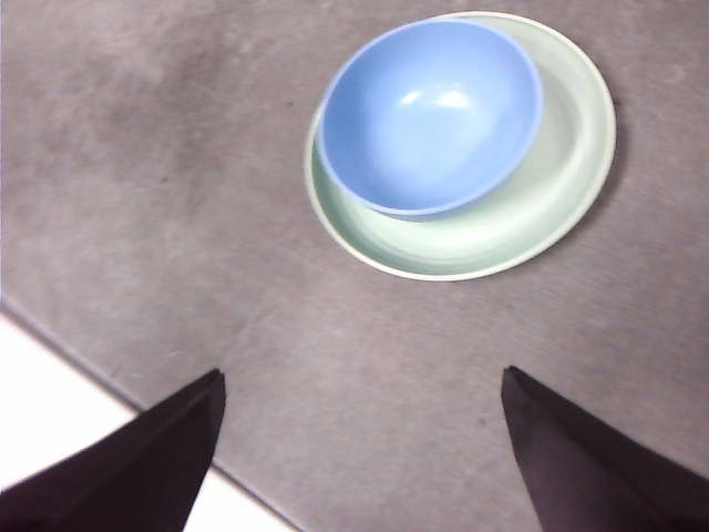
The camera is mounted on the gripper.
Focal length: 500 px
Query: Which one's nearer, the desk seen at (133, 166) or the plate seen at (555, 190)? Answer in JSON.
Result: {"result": "plate"}
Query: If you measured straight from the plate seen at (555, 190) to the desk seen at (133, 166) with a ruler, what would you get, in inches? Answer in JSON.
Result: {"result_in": 13.5}
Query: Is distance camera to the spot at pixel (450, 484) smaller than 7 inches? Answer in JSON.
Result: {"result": false}
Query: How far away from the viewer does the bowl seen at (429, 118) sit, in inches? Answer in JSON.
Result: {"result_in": 14.9}
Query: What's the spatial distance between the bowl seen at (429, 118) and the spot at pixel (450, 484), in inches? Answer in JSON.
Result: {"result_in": 10.0}
